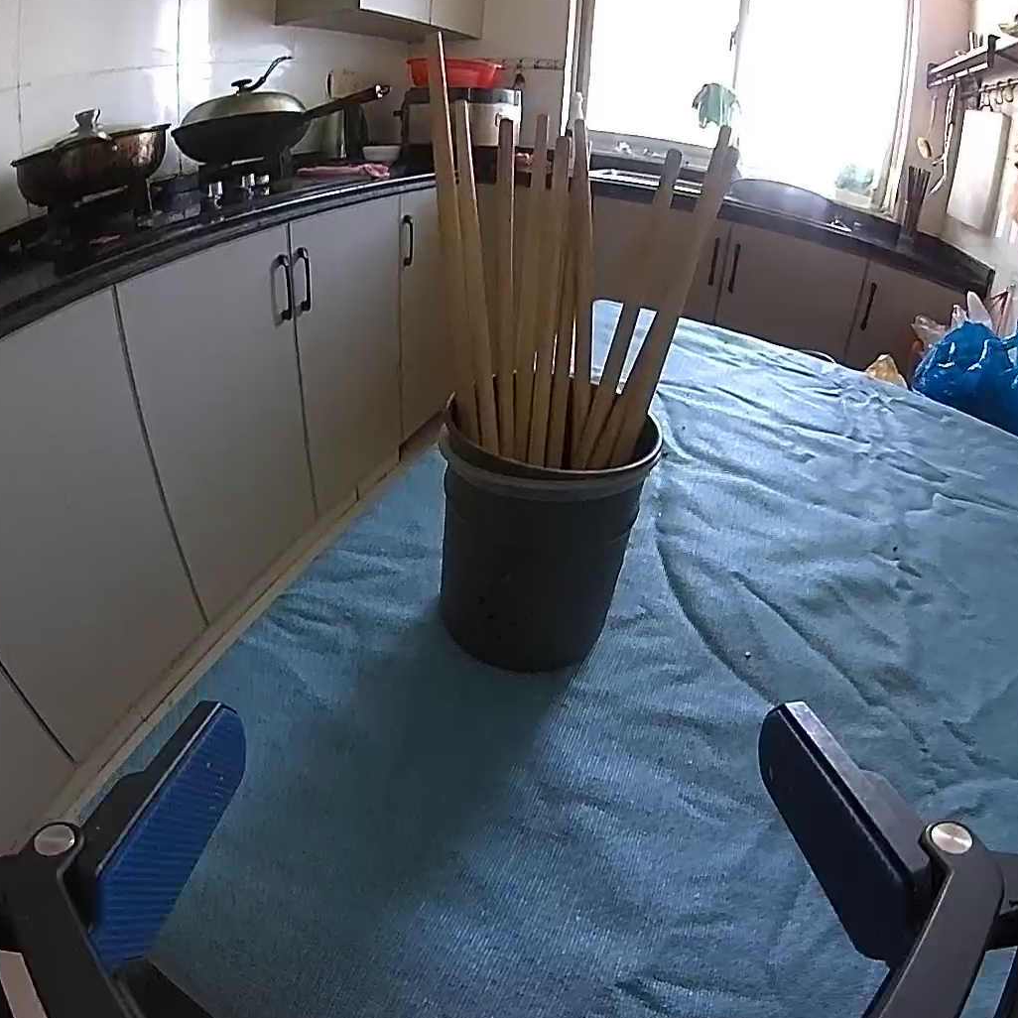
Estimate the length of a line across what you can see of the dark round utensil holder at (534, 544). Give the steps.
True size ≈ 6.9 cm
Edges: (444, 533), (626, 547)
Size in the image = √((626 − 444)² + (547 − 533)²) = 183 px
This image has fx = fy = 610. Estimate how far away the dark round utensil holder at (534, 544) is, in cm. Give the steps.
Distance from the camera = focal length × true size ÷ size in the image = 610 × 6.9 ÷ 183 = 23.0 cm
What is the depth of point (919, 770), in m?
0.21
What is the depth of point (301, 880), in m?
0.17
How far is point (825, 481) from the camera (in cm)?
39.7
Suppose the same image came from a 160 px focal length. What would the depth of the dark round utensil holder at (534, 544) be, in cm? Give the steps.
Distance from the camera = focal length × true size ÷ size in the image = 160 × 6.9 ÷ 183 = 6.0 cm
